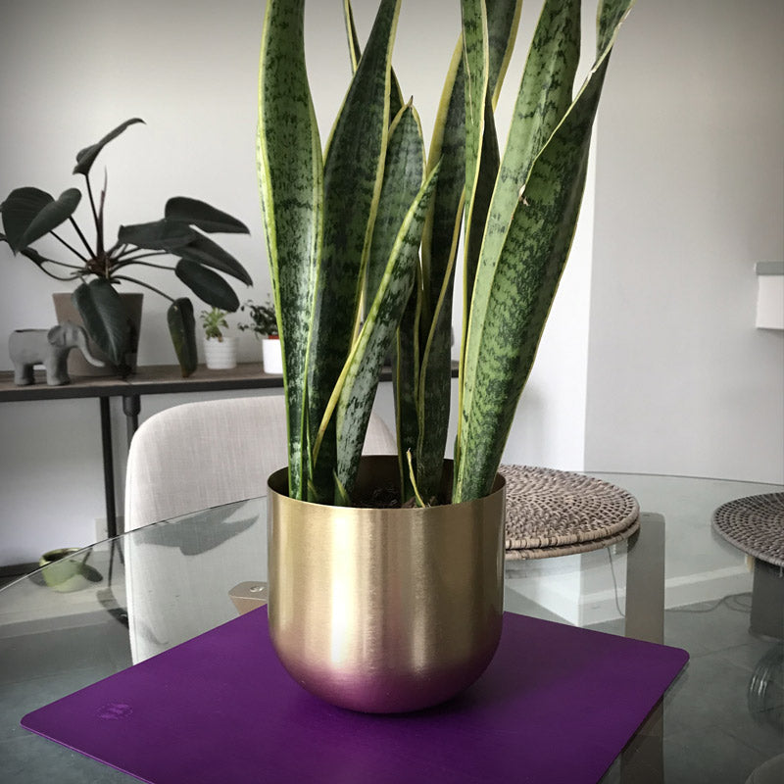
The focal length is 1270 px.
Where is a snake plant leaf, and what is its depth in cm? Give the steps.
Location: (382, 247)
Opposite edges: (400, 112), (403, 482)
Apparent span = sqrt((403 - 400)^2 + (482 - 112)^2) = 370 px
True span: about 26.7 cm
Depth = focal length * true span / apparent span = 1270 * 26.7 / 370 = 91.6 cm
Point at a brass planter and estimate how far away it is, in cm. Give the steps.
Location: (384, 595)
Opposite edges: (270, 579), (502, 611)
Apparent span = sqrt((502 - 270)^2 + (611 - 579)^2) = 234 px
True span: about 15.8 cm
Depth = focal length * true span / apparent span = 1270 * 15.8 / 234 = 85.8 cm
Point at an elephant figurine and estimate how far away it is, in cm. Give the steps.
Location: (47, 352)
Opposite edges: (11, 361), (86, 343)
Apparent span = sqrt((86 - 11)^2 + (361 - 343)^2) = 77 px
True span: about 14.8 cm
Depth = focal length * true span / apparent span = 1270 * 14.8 / 77 = 244.1 cm
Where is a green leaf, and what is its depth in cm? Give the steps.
Location: (377, 338)
Opposite edges: (339, 479), (436, 168)
Apparent span = sqrt((436 - 339)^2 + (479 - 168)^2) = 326 px
True span: about 21.8 cm
Depth = focal length * true span / apparent span = 1270 * 21.8 / 326 = 84.9 cm
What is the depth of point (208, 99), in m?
2.908
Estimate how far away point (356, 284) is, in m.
0.893
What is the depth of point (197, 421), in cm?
156.8
